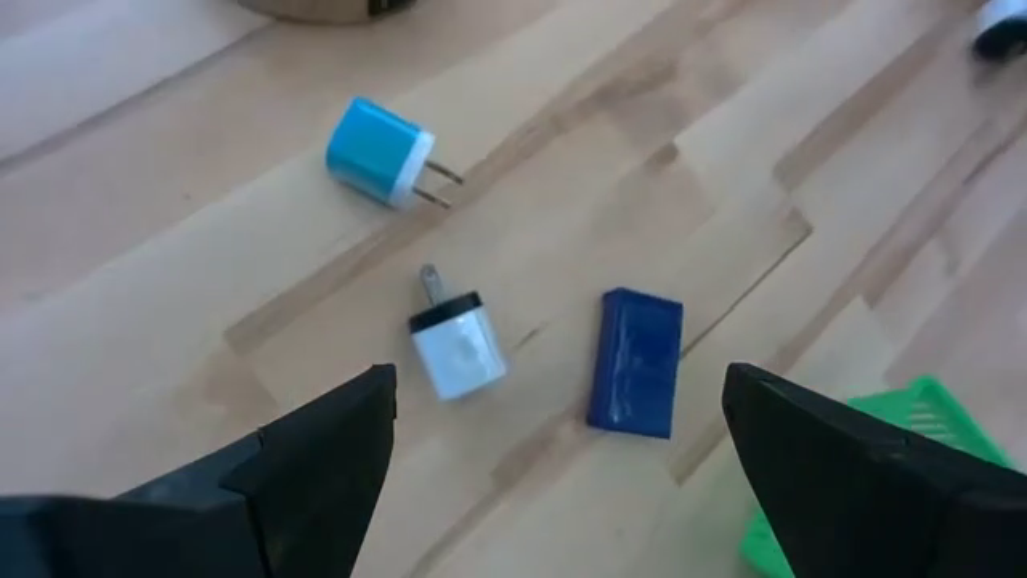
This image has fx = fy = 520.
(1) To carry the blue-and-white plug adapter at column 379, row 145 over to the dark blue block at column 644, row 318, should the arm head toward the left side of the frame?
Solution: No.
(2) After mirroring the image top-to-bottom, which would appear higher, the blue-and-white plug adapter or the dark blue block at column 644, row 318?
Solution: The dark blue block.
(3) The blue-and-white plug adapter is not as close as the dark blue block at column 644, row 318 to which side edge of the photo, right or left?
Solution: Right.
